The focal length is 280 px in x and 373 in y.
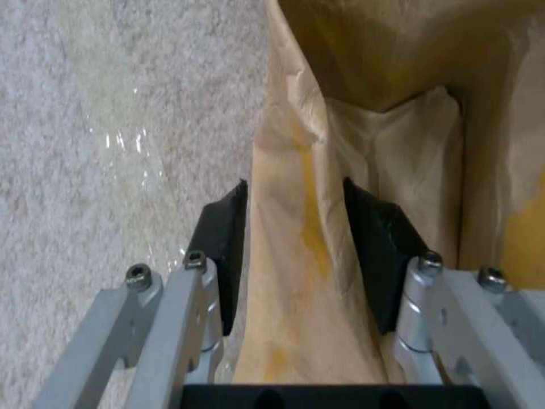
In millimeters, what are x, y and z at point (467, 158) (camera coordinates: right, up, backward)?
(91, 16, -127)

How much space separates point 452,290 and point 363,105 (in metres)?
0.087

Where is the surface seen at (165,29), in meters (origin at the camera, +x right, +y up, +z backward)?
(-0.061, 0.075, -0.156)

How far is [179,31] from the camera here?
15.4 centimetres

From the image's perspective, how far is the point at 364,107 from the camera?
138mm

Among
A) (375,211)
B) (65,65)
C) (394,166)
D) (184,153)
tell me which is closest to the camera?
(375,211)

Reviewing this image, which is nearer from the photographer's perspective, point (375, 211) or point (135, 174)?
point (375, 211)

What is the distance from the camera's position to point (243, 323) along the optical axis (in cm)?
14.6

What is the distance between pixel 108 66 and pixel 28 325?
14.3cm

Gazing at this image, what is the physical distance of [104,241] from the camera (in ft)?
0.556

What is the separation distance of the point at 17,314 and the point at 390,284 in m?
0.241

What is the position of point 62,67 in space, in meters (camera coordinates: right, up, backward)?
(-0.137, 0.067, -0.179)

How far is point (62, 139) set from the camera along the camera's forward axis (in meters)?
0.179

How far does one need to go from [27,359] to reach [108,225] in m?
0.097

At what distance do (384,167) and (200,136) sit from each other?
96 mm

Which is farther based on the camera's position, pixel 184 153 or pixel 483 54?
pixel 184 153

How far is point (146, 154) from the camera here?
161 mm

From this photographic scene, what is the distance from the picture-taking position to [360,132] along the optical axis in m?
0.134

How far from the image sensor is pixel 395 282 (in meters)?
0.085

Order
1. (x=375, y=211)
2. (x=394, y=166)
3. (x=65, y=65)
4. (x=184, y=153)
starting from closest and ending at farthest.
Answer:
(x=375, y=211), (x=394, y=166), (x=184, y=153), (x=65, y=65)

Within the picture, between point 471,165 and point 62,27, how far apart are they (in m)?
0.245

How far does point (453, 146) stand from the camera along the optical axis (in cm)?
13.1

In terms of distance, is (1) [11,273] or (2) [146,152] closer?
(2) [146,152]
